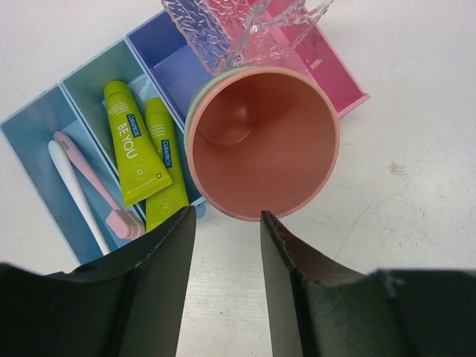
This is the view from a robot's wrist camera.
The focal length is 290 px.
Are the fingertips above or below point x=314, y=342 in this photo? above
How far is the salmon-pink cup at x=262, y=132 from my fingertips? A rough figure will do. about 0.12 m
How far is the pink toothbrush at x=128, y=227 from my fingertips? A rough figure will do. about 0.13 m
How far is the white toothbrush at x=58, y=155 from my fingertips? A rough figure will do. about 0.24 m
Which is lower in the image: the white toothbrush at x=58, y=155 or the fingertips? the fingertips
